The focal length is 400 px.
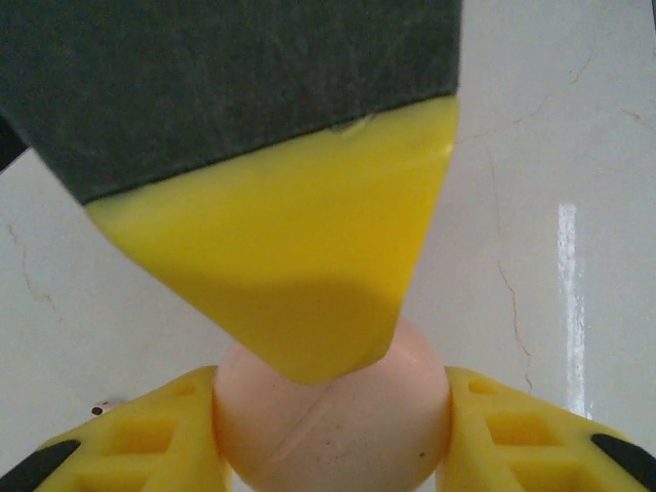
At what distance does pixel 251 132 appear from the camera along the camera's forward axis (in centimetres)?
3.9

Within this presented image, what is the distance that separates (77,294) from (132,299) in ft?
0.126

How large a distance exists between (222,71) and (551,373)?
20.7 cm

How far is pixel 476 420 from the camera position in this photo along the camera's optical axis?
67mm

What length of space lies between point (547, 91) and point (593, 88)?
0.026 metres

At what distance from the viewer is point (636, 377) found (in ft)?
0.604

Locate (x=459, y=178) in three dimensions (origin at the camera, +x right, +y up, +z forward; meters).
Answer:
(0.075, 0.038, 0.231)

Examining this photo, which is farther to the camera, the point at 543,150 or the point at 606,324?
the point at 543,150

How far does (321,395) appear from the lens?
2.89 inches

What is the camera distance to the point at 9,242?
0.266 metres

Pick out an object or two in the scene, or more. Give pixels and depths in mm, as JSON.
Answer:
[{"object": "charging case", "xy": [338, 411], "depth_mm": 74}]

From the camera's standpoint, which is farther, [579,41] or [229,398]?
[579,41]

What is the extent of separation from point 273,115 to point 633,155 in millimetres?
253

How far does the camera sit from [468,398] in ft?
0.243

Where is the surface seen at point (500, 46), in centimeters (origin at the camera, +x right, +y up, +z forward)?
(11.0, 12.7, 25.6)

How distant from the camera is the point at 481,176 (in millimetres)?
229

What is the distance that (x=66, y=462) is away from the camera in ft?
0.187

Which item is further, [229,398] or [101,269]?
[101,269]
